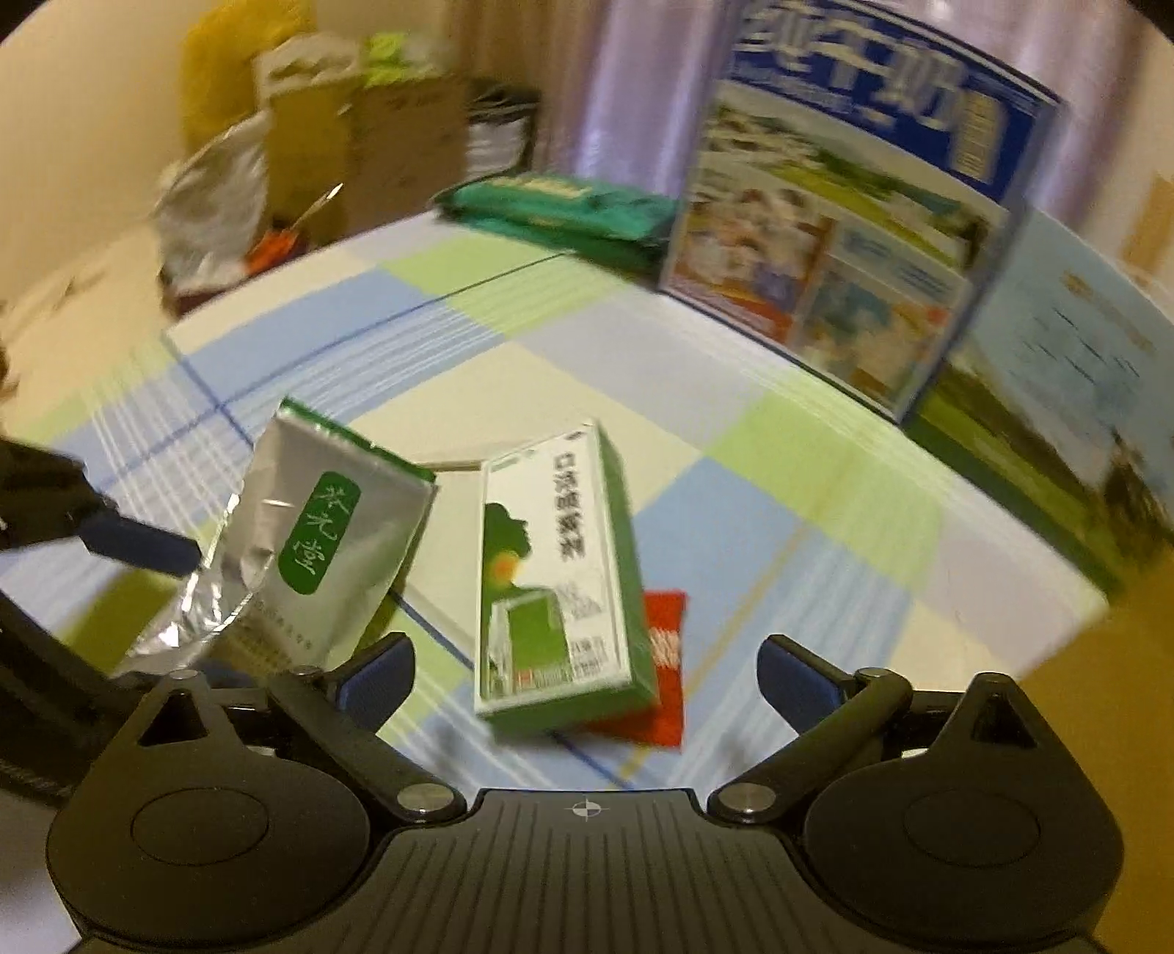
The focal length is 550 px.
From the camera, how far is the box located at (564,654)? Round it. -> Approx. 16 centimeters
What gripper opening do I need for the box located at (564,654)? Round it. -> Approx. 6 centimeters
